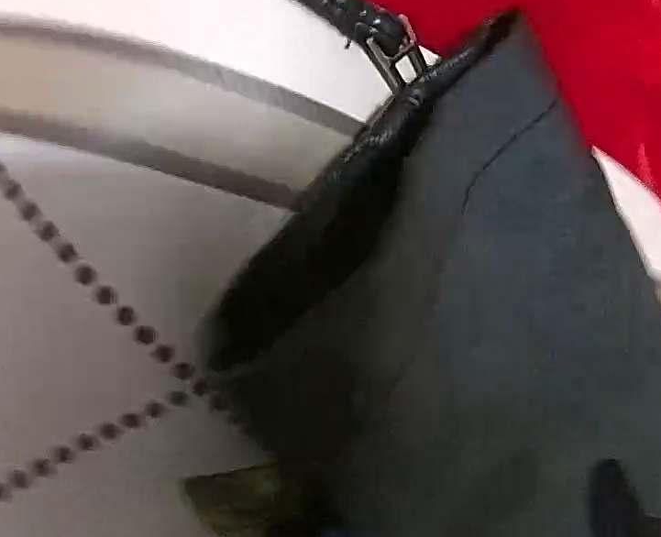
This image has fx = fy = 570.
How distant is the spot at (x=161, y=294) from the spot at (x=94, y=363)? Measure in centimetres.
The distance is about 1.8cm.
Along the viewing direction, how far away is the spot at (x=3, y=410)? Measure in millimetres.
Looks like 87mm.
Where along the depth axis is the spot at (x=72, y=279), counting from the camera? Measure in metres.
Roughly 0.096m from the viewpoint.
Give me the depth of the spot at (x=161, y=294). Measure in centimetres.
10.3cm from the camera.
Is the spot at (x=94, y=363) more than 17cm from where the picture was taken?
Nope
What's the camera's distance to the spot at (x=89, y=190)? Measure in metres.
0.097m or so.
